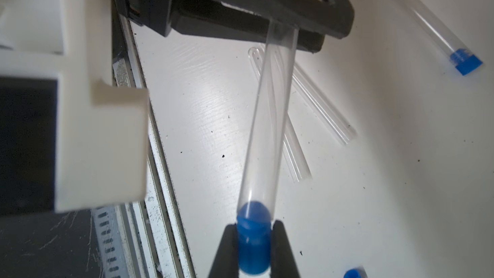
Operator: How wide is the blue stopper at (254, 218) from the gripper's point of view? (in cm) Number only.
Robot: 1.2
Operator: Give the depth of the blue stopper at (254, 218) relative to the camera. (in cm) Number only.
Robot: 8.6
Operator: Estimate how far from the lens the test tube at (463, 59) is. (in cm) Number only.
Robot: 20.6
